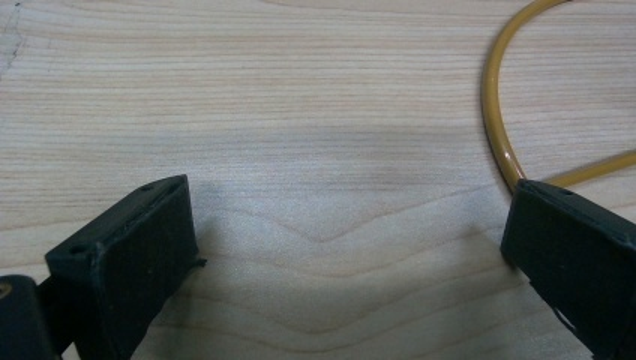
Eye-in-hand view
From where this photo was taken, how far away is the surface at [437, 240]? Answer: Looks like 12.9 cm.
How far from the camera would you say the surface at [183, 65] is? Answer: Its depth is about 15.4 cm.
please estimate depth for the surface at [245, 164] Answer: Estimated at 13.7 cm.
